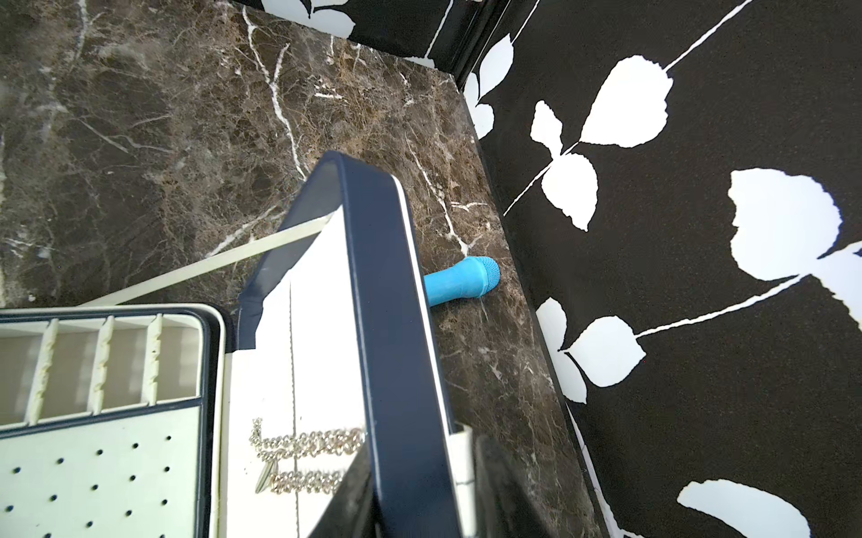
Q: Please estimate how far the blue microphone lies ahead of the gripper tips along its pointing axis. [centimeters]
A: Roughly 24.7 centimetres
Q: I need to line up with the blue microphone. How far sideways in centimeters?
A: Right 4.9 centimetres
